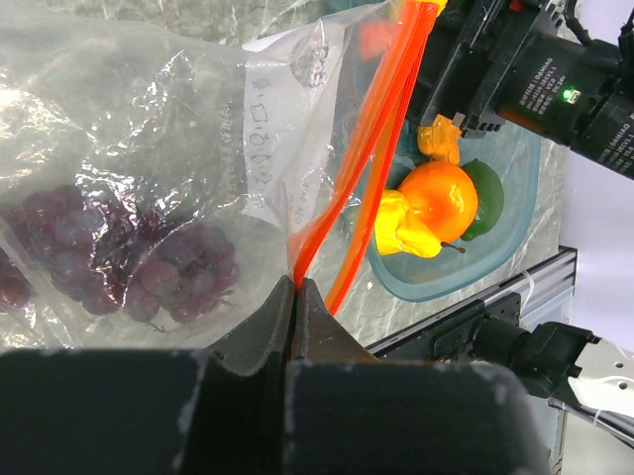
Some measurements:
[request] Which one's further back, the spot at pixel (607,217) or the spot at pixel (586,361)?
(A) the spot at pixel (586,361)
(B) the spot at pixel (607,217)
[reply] B
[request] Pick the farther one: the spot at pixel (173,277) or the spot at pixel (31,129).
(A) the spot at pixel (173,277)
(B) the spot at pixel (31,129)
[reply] A
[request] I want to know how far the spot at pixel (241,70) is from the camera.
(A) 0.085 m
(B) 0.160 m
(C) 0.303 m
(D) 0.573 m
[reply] C
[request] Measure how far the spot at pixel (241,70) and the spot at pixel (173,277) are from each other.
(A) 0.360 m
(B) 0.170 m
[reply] B
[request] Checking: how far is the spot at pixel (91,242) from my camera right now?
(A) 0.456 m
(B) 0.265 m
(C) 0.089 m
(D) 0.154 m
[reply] B
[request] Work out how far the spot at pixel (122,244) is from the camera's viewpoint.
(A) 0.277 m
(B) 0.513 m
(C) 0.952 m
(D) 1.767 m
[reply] A
